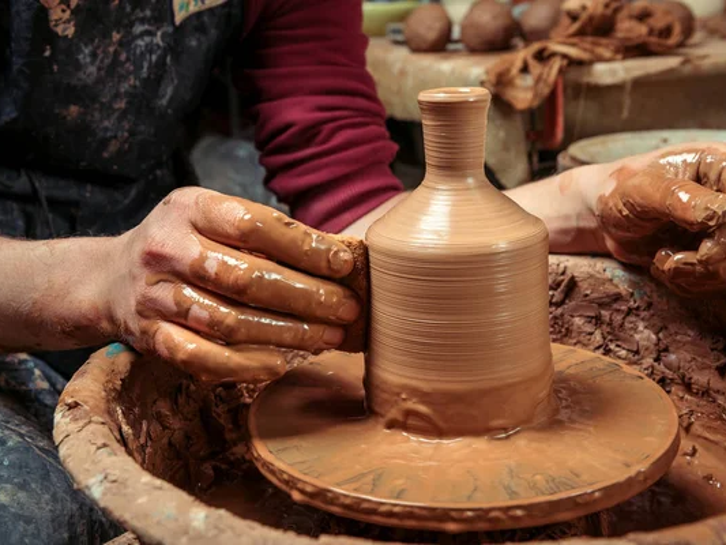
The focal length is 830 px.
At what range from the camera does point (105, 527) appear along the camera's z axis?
1.29 metres

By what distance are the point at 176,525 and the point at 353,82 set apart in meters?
1.26

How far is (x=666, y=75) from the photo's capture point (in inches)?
114

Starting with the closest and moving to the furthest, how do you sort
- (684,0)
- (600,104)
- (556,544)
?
(556,544) → (600,104) → (684,0)

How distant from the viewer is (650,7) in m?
3.14

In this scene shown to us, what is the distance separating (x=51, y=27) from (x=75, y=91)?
12 cm

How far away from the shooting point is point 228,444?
139 centimetres

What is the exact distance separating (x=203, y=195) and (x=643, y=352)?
2.61ft

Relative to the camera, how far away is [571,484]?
0.90 m

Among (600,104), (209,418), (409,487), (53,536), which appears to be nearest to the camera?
(409,487)

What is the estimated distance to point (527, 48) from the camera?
2.94 meters

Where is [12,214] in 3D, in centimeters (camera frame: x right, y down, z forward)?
(-67, -11, 159)

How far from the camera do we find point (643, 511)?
1236 mm

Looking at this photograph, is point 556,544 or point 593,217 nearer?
point 556,544

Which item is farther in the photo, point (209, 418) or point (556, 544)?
point (209, 418)

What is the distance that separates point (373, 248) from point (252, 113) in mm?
930

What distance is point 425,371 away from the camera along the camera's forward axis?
3.35 ft

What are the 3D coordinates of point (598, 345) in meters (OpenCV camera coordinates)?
(0.41, 0.13, 1.45)

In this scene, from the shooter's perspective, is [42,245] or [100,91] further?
[100,91]

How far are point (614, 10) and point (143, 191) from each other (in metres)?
2.09

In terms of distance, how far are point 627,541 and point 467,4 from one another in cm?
412

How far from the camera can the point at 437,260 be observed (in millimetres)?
985

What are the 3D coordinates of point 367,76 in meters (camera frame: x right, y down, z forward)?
(0.01, -0.44, 1.88)
